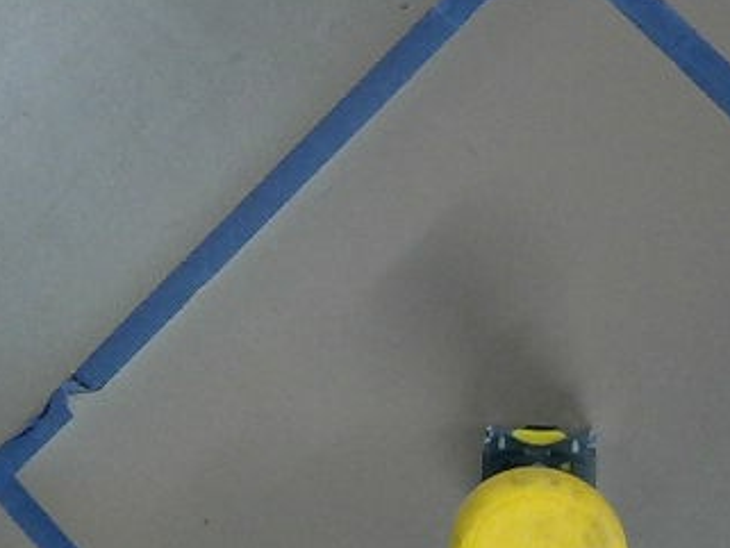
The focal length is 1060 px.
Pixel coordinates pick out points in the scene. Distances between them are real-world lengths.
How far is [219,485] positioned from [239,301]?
5.7 cm

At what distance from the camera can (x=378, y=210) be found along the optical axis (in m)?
0.31

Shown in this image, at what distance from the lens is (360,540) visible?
317 mm

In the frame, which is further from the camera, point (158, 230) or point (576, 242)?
point (158, 230)

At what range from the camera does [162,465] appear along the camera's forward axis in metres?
0.33

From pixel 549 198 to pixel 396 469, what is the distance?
0.299ft

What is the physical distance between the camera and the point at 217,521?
0.33m

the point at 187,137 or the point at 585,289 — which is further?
the point at 187,137

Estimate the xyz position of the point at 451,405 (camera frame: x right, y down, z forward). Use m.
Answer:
(0.025, 0.039, 0.310)

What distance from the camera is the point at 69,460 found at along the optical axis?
334 millimetres

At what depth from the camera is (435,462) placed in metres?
0.31

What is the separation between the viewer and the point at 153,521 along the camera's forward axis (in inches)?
12.97

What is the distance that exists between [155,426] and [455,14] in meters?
0.15

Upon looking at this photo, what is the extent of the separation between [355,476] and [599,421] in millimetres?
73

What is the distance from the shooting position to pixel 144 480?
0.33 meters

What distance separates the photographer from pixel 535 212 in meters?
0.30

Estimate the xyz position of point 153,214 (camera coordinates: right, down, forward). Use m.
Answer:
(-0.065, -0.018, 0.325)

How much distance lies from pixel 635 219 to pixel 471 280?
0.05m

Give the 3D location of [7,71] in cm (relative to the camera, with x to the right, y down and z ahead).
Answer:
(-11.3, -6.4, 33.3)

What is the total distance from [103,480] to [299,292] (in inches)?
3.45
